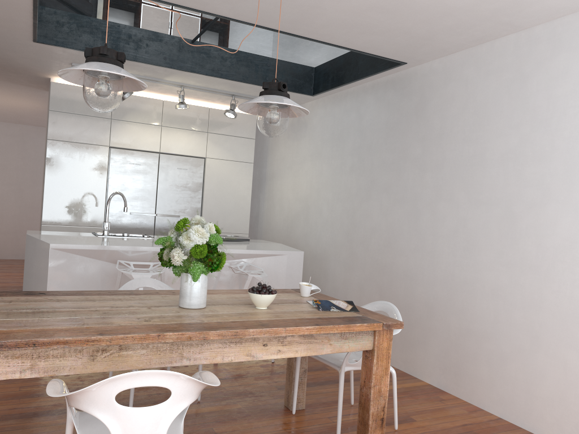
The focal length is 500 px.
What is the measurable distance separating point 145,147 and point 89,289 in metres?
2.40

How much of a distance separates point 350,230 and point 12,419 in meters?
3.15

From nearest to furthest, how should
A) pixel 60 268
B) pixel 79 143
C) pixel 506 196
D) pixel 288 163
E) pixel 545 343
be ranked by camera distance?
pixel 545 343
pixel 506 196
pixel 60 268
pixel 79 143
pixel 288 163

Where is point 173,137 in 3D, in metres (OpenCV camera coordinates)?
(-1.38, -0.95, 5.97)

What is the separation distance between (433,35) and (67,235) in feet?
10.7

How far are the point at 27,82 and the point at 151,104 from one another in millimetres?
1428

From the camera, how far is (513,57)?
10.8 ft

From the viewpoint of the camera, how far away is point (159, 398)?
3.15m

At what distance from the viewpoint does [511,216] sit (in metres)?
3.24

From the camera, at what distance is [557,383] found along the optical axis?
2.90 metres

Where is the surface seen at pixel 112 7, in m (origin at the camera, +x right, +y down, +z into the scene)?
(-1.46, -1.73, 4.12)

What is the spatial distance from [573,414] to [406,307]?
1.48 meters

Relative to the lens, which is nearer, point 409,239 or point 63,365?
point 63,365

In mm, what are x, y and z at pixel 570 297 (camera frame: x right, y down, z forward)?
(1601, 459, 2859)

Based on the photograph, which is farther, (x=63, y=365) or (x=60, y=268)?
(x=60, y=268)

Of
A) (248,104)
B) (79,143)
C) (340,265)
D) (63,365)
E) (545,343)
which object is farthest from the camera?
(79,143)

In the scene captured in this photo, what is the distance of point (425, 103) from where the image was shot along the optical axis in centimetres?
403

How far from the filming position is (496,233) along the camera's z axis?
11.0 feet

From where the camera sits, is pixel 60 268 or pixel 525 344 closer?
pixel 525 344

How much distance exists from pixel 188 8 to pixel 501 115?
219cm

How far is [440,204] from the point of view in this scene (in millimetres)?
3807

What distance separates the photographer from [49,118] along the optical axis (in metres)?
5.36

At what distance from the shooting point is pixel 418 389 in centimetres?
366
